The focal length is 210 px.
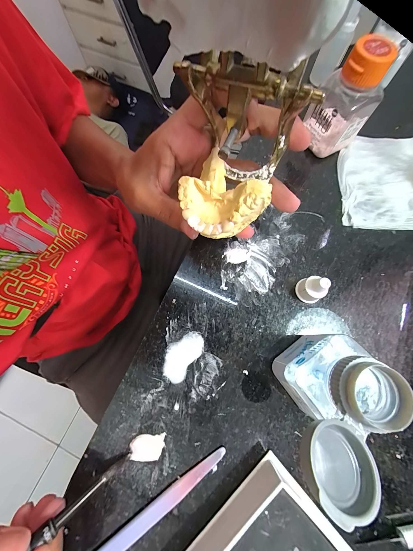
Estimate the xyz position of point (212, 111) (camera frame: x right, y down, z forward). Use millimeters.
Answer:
(4, -100, 128)

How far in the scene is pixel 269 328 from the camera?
161mm

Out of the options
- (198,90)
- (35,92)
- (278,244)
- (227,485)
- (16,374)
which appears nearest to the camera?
(198,90)

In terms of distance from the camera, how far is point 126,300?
0.386 m

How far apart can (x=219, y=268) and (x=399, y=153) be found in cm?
21.9

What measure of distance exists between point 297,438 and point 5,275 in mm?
296

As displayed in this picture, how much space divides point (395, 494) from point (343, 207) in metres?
0.209

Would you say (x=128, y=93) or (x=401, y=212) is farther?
(x=128, y=93)

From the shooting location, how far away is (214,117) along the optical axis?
13.4cm

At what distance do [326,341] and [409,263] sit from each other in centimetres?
12.3

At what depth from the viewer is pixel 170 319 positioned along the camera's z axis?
0.534 feet

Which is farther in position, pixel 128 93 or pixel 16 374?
pixel 128 93

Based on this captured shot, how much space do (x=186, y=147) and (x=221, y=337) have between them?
0.140m

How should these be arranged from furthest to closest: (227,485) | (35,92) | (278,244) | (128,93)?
(128,93) > (35,92) > (278,244) > (227,485)

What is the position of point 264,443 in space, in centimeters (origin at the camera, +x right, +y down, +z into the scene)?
(3.9, 11.2, 14.0)

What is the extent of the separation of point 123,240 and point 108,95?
1.163m

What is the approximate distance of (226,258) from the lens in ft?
0.578

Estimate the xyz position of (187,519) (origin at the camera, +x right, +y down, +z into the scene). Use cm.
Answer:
(-1.2, 15.0, 12.9)

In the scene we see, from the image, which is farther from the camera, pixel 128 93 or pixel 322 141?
pixel 128 93

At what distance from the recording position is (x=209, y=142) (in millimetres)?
154

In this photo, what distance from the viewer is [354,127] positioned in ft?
0.601

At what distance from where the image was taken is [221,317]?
0.536 feet

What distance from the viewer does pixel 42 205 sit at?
235mm
